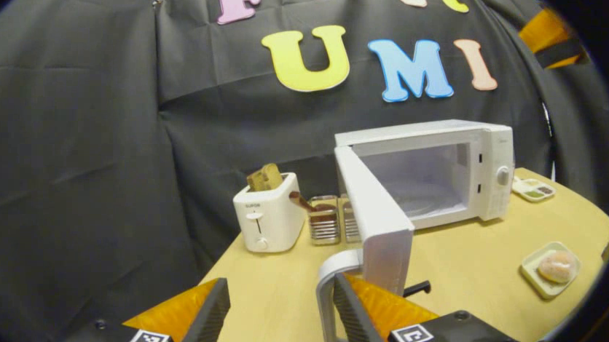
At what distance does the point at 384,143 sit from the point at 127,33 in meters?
1.086

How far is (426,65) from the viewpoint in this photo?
828 millimetres

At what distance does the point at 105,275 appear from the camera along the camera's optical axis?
45.9 cm

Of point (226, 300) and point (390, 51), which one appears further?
point (390, 51)

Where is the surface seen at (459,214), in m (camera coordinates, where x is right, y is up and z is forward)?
(0.388, -0.116, 0.475)

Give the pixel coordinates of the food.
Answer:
(557,266)

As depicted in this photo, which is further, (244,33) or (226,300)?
(244,33)

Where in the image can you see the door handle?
[328,304]

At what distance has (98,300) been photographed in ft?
1.289

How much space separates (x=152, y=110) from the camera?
29.62 inches

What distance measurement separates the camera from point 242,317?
335mm

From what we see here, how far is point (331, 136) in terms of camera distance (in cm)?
87.7

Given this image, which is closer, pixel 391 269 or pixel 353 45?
pixel 391 269

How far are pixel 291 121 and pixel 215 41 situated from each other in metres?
0.549

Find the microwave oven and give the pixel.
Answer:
(444, 166)

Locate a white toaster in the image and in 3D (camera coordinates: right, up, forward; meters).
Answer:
(269,220), at (-0.083, -0.136, 0.540)

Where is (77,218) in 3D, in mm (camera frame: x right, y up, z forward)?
(-659, -158, 423)

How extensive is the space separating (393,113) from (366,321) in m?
0.914

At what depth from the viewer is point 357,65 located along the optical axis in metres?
0.841

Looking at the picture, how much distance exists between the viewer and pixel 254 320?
0.328 m

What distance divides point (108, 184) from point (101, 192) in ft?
0.137
